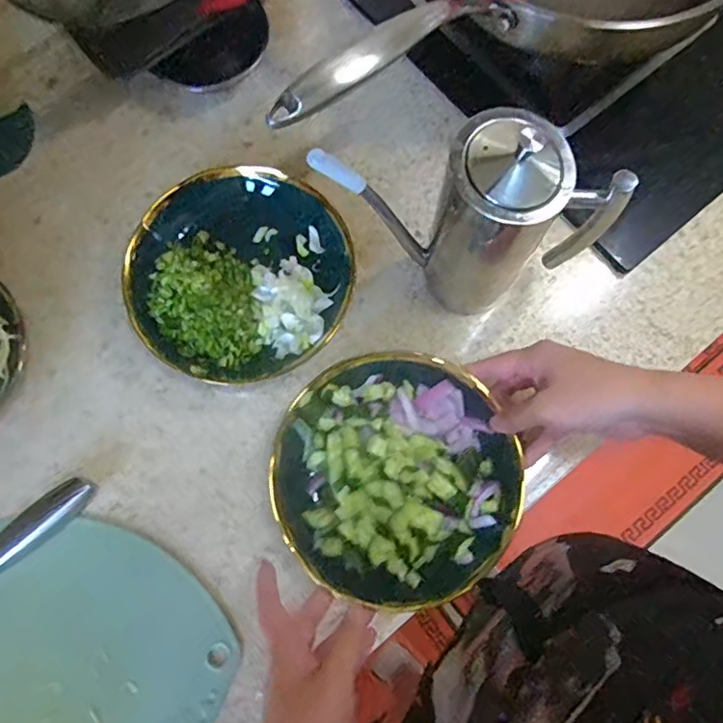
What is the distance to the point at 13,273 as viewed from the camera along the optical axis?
0.516m

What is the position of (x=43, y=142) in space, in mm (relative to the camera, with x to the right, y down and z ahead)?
(-314, -217, 557)

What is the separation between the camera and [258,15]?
0.552 m

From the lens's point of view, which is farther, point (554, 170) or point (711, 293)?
point (711, 293)

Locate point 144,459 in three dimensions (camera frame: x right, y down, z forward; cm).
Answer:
(-18.7, 8.4, 48.5)

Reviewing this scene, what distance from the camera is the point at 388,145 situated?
22.03 inches

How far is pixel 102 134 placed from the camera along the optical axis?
56.8 centimetres

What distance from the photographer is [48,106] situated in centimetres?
55.4

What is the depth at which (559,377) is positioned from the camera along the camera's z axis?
39.6 centimetres

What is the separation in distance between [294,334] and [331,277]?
0.066 m

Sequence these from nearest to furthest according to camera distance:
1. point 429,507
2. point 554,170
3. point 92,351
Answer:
point 554,170
point 429,507
point 92,351

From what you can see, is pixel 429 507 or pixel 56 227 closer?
pixel 429 507

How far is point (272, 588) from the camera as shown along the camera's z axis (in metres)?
0.396

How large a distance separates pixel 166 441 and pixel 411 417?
0.212 metres

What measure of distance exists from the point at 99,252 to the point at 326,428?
28.4 cm

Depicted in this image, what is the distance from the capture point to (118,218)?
1.804ft

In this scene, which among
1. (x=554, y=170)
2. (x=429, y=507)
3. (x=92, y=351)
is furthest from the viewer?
(x=92, y=351)

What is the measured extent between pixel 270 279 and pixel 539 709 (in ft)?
1.240

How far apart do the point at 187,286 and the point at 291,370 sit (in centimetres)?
11.3

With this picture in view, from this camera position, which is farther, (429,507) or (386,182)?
(386,182)

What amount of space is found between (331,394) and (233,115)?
1.045 ft

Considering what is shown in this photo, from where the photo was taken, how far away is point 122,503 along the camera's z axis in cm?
47.6

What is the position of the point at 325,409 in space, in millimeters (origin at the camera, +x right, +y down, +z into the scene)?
(-29, 39, 458)
